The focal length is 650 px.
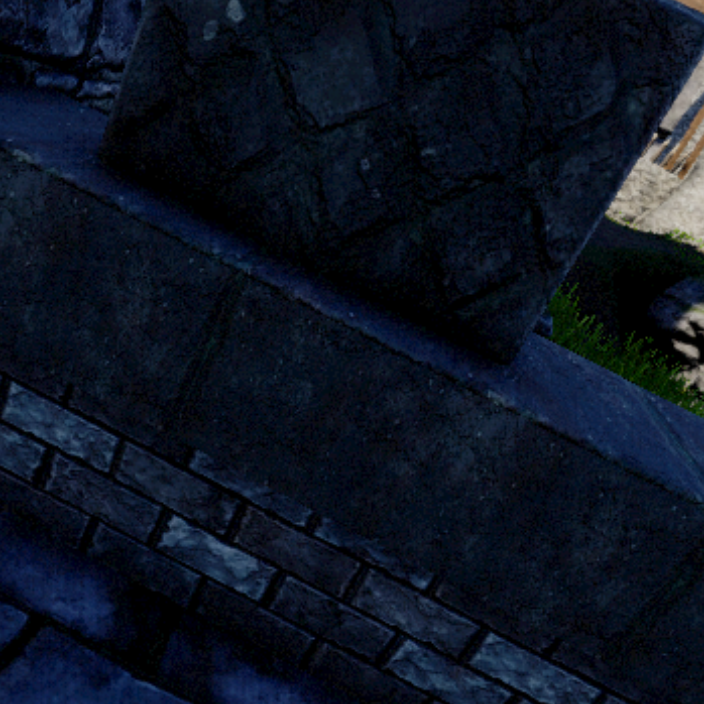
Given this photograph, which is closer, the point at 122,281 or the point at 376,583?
the point at 122,281

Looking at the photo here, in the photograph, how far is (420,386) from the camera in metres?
1.62

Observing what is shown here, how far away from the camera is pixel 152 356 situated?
1.71 meters

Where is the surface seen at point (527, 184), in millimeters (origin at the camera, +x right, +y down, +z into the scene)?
(455, -440, 1703)

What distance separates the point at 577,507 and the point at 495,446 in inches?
10.3

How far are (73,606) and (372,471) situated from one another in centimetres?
93

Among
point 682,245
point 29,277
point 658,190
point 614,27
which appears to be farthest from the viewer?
point 658,190

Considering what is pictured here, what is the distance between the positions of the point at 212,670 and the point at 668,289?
2077 centimetres

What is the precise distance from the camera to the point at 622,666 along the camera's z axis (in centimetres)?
179

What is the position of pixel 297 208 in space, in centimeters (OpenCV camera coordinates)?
(-16, -41, 181)

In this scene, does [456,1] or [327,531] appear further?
[327,531]

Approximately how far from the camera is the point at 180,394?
1732 mm

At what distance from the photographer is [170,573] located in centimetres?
194

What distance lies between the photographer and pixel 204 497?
1.83 meters

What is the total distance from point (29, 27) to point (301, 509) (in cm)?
187

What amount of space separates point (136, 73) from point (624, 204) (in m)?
35.0

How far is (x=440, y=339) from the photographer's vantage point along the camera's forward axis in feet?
5.97

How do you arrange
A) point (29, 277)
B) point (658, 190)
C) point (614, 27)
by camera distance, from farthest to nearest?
point (658, 190) > point (29, 277) > point (614, 27)

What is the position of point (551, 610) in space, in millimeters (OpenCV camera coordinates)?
(529, 690, 1769)

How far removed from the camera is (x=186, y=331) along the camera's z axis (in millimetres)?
1670

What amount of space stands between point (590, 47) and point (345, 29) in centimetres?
61

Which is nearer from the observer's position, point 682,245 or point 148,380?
point 148,380

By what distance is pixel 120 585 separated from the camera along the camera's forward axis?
1.93 metres
